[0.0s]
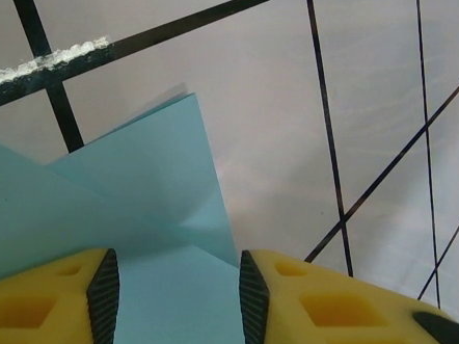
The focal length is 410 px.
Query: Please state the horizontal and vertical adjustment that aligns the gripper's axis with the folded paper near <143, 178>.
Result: Left 0.9 centimetres, up 1.3 centimetres.
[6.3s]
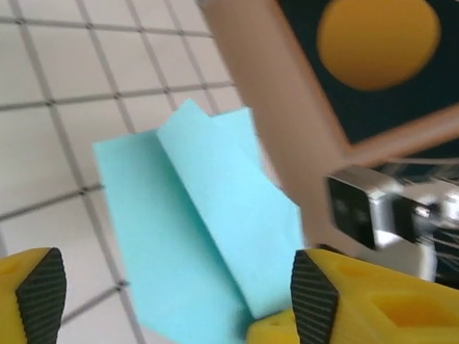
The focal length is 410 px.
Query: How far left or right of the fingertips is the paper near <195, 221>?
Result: Right 1.1 centimetres.
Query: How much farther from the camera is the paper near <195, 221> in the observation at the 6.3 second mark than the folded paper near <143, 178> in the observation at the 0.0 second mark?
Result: 12.3 centimetres.
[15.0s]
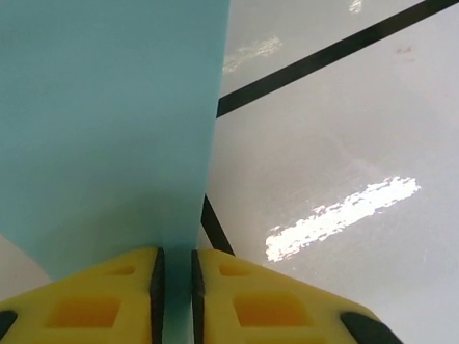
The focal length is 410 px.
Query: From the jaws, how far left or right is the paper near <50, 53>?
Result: Left 2.9 centimetres.
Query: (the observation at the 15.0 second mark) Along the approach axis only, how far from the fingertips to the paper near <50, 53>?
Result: 2.0 centimetres.
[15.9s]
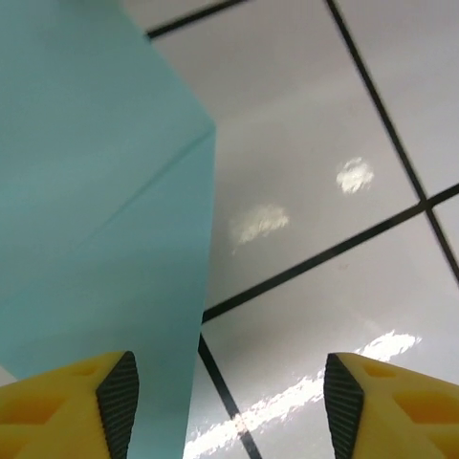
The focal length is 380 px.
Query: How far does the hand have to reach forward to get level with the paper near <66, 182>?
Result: 5.7 centimetres.
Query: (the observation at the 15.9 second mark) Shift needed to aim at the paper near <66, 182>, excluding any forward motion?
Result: Left 5.8 centimetres, up 2.9 centimetres.
